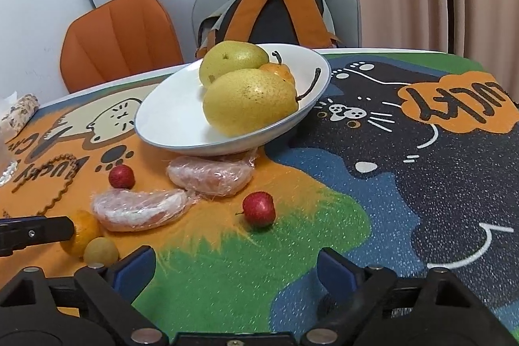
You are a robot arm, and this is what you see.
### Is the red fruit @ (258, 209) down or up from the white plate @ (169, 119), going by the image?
Down

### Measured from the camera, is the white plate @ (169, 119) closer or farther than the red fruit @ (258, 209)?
Farther

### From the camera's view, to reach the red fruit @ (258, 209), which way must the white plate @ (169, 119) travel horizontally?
Right

